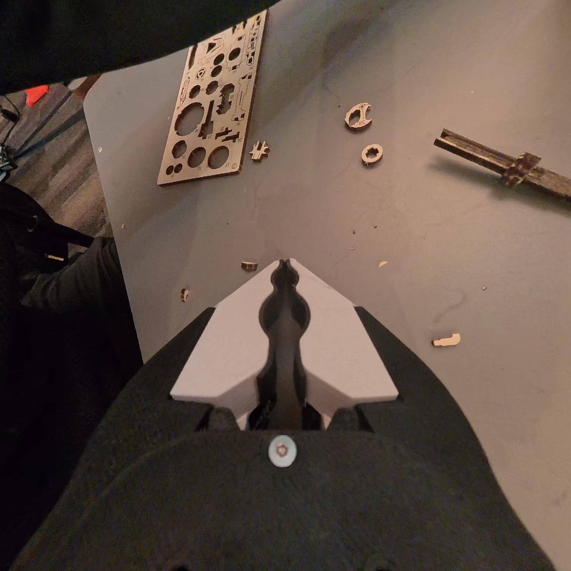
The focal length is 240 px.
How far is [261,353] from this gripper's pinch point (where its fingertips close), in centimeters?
8.5

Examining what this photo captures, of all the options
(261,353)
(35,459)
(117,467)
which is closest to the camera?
(117,467)

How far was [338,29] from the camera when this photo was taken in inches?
7.08

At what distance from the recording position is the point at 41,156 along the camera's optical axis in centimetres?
204.0

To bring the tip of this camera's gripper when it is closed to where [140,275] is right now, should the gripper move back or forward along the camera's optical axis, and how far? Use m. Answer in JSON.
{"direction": "forward", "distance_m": 0.056}

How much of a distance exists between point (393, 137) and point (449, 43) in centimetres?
6.5

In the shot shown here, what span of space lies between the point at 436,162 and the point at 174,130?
22.8cm

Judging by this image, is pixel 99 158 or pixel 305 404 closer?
pixel 305 404

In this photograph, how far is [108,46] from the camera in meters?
0.148

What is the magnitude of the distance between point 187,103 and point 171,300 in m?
0.191

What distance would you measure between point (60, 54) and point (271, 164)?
13.8cm

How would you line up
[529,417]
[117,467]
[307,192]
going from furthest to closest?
[307,192] > [529,417] > [117,467]

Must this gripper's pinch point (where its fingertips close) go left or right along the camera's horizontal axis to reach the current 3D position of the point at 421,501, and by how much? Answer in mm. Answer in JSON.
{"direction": "right", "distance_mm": 24}

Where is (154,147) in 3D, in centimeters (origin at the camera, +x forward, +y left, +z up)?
(24.1, 13.2, 13.9)

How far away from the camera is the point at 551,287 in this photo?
4.07 inches

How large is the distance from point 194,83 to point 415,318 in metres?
0.284

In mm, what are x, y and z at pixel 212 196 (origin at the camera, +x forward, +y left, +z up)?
(195, 60, 73)

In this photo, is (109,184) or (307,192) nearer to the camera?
(307,192)

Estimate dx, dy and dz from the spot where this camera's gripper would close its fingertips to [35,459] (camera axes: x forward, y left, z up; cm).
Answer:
(3.3, 19.4, -14.9)

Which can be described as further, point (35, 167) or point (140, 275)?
point (35, 167)

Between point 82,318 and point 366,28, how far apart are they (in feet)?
1.184

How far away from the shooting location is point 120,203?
0.799ft

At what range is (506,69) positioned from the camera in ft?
0.423

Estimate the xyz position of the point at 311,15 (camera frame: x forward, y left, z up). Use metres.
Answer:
(0.194, -0.021, 0.219)

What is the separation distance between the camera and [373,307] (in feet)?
0.426

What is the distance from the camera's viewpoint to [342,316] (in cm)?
9.1

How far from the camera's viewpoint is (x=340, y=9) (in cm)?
18.4
